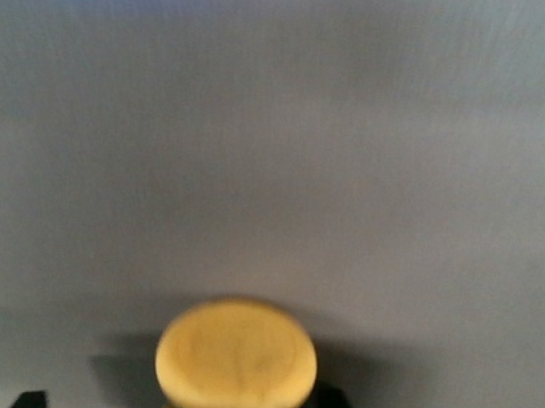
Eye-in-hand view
Q1. Could you check which is nearer to the camera, the button at (235,363) or the point at (72,334)?
A1. the button at (235,363)

Q2. what depth is the point at (404,297) at
A2. 13.5 centimeters

Q3. Looking at this photo, what's the depth of the point at (395,144)?
A3. 12.0 centimeters

Q4. What is the Euclidean distance between the button at (235,363) and the point at (404,297)?
A4. 4.6 centimeters

